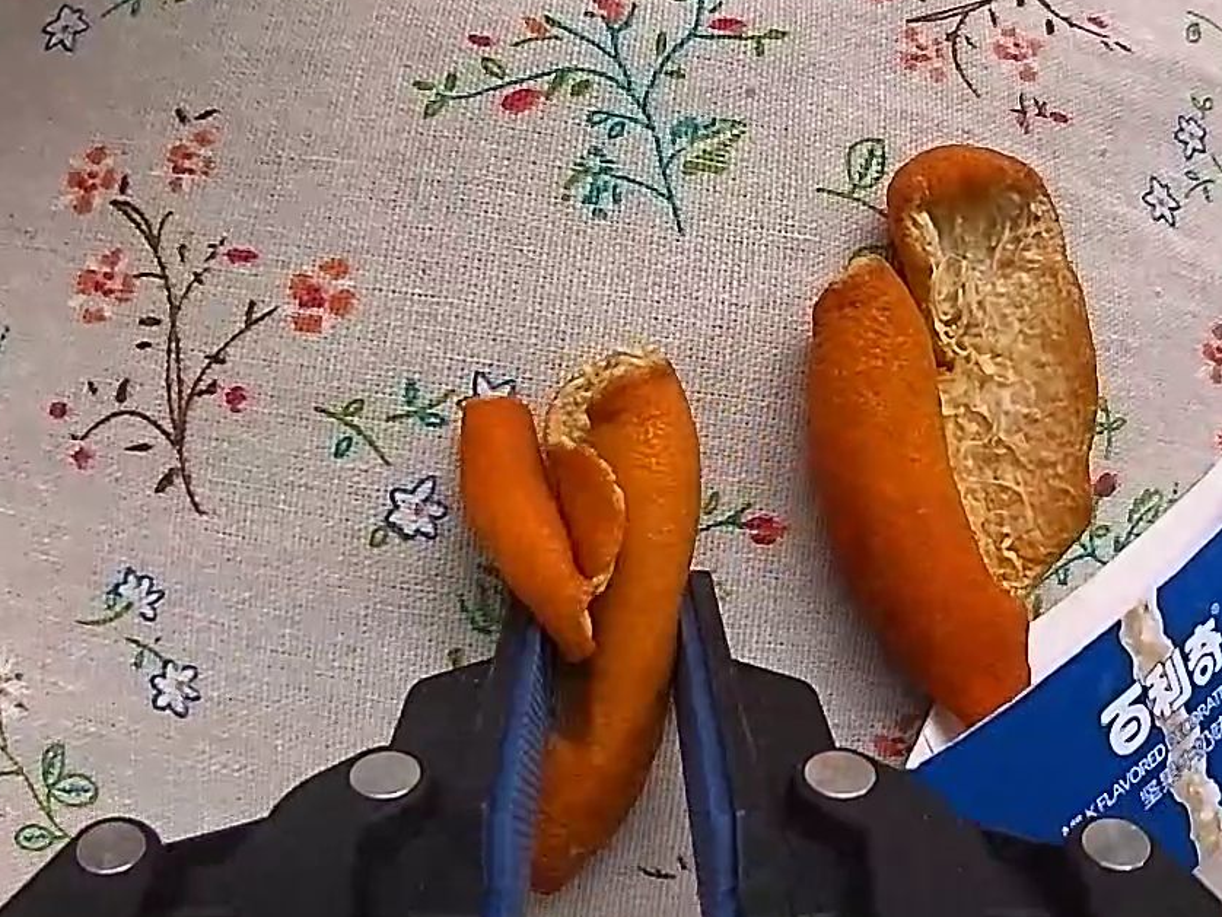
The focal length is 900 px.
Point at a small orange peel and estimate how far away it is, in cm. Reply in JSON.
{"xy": [503, 475], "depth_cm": 10.9}
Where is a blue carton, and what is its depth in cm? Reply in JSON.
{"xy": [1193, 672], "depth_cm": 11.6}
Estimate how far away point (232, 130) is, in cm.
12.6
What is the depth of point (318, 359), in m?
0.124
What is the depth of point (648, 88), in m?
0.134
